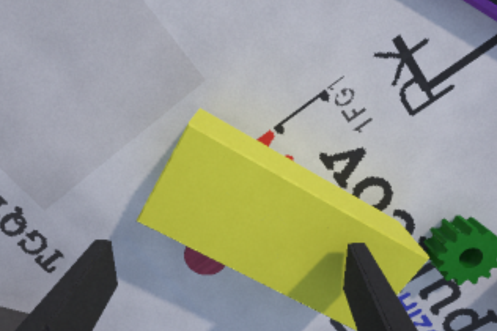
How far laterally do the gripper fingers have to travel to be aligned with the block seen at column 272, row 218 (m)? right: 0.016 meters
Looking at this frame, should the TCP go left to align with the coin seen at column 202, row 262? yes
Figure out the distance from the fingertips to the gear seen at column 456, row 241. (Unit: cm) 9.9 centimeters
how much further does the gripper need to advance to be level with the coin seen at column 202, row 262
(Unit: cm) 3.3 centimeters
